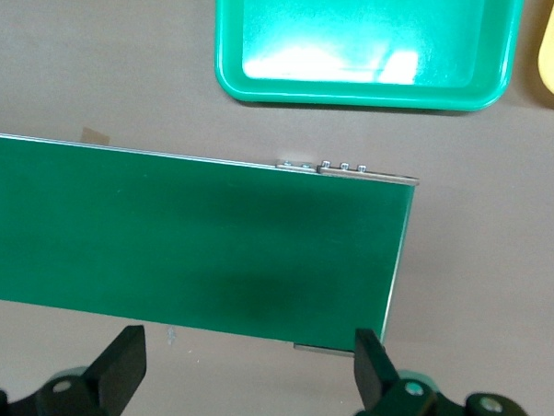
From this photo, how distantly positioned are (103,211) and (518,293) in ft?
1.331

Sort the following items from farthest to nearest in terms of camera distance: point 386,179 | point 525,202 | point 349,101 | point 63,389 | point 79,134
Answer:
point 79,134 > point 525,202 > point 349,101 > point 386,179 > point 63,389

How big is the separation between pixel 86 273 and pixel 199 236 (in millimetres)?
111

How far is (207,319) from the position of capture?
314 mm

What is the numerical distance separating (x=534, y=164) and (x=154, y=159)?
0.344m

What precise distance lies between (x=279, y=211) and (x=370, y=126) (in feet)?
0.417

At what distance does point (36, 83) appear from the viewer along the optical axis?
0.354 m

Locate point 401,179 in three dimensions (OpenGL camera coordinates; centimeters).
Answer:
(9.8, 2.2, -27.8)

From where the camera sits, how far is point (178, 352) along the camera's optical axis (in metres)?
0.405

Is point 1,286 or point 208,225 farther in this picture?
point 1,286

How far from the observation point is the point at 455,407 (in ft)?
0.340

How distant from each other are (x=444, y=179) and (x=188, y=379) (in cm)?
35.5

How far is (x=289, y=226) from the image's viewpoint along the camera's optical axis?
291 millimetres

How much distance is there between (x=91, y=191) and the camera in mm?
297

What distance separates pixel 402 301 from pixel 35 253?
1.164 feet

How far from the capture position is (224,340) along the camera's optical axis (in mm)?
397

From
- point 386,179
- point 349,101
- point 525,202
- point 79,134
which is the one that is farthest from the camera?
point 79,134

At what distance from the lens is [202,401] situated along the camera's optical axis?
16.39 inches

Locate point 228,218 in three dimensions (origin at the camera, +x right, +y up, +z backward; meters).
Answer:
(-0.040, -0.009, -0.294)

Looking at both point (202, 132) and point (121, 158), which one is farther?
point (202, 132)

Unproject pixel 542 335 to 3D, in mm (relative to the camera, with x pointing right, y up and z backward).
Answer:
(275, -132, -366)

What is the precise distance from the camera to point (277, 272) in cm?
30.1

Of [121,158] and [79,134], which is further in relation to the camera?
[79,134]
